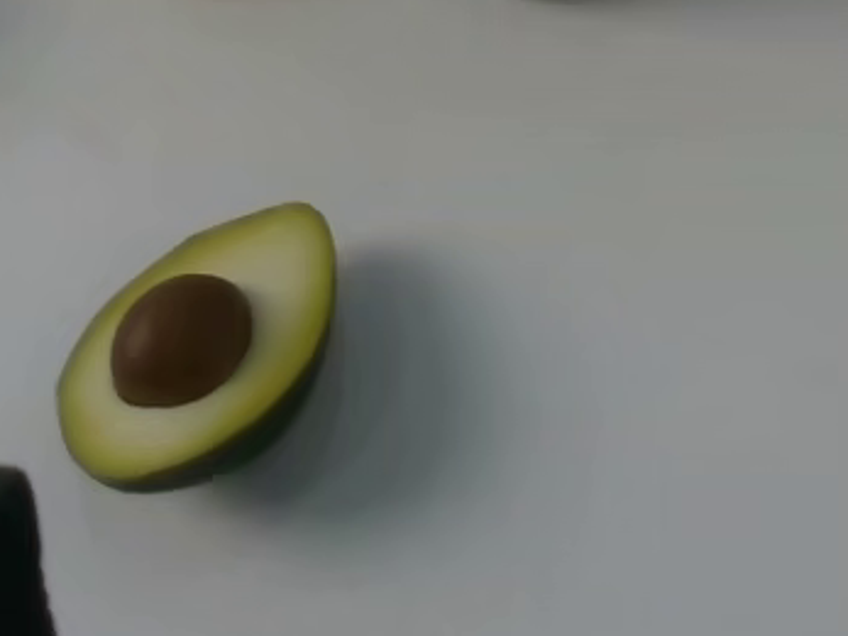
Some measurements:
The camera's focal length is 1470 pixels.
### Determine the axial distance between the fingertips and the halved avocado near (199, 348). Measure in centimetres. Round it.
~23 centimetres

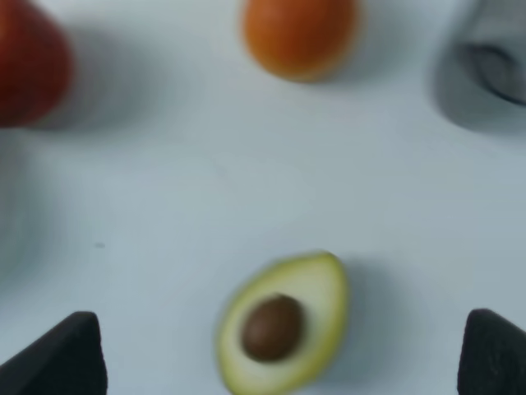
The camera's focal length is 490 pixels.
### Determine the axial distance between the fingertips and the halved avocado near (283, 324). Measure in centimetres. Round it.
~12 centimetres

